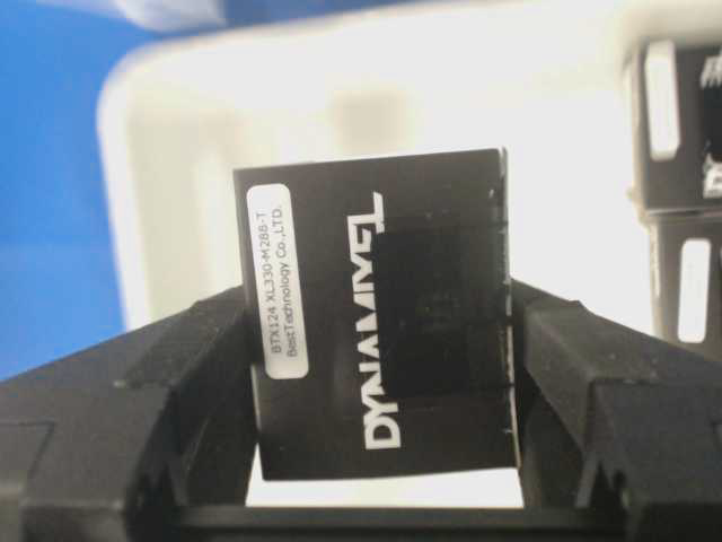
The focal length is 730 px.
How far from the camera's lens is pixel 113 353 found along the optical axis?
0.327ft

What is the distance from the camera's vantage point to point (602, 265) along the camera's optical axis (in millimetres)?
307

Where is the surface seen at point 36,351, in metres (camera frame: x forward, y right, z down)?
(0.387, -0.169, 0.037)

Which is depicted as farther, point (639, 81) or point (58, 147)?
point (58, 147)

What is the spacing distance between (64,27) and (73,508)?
1.101 feet

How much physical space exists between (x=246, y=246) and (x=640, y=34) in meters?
0.204

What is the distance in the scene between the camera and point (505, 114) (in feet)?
1.006

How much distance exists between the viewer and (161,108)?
31.9cm

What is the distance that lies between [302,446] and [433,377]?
0.028 meters

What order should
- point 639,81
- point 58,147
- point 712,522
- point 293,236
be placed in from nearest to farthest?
point 712,522
point 293,236
point 639,81
point 58,147

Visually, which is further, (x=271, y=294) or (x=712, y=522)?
(x=271, y=294)

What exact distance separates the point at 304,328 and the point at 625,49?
20.9cm

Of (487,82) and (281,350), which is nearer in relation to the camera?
(281,350)

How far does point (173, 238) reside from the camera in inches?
13.28

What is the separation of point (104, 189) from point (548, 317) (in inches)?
11.47

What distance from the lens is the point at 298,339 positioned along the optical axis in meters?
0.132

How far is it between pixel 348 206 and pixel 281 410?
40 mm

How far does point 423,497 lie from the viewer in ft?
1.143

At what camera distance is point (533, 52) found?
29.0 centimetres

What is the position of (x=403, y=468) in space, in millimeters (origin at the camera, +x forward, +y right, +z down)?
(135, 9, 34)

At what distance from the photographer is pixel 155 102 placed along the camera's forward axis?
316mm

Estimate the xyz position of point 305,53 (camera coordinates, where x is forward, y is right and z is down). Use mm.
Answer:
(291, -20, -90)

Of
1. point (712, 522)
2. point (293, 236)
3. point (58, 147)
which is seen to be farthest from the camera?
point (58, 147)
